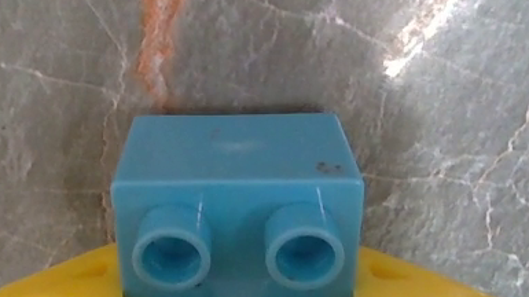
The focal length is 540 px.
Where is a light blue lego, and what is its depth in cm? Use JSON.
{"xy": [239, 209], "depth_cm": 6.9}
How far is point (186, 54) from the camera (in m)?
0.083
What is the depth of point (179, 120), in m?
0.083
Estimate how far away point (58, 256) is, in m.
0.097
